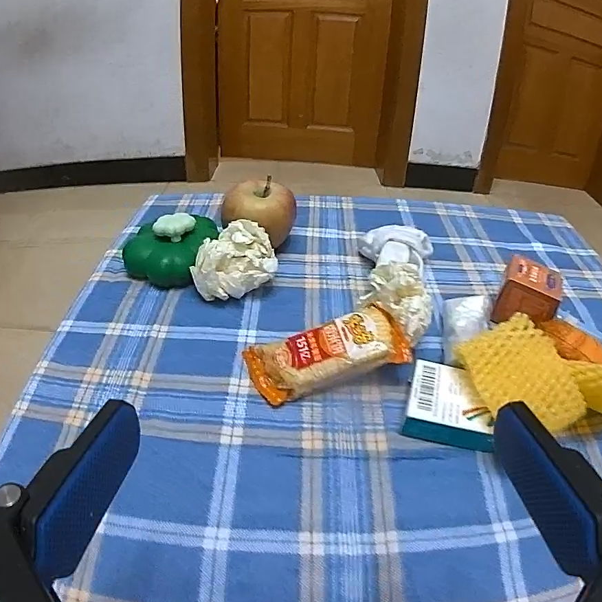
Input: Splitting the image down the middle and listing items per half, on which half's list, right or left, does the green pumpkin toy not appear?
Output: Right
Input: Working rightmost-first in the camera view, which should be grasped before the other, the green pumpkin toy or the orange snack wrapper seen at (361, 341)?
Output: The orange snack wrapper
Input: If the orange snack wrapper is pushed straight away from the apple, which way does the orange snack wrapper slide in the image, left or right?
Output: Right
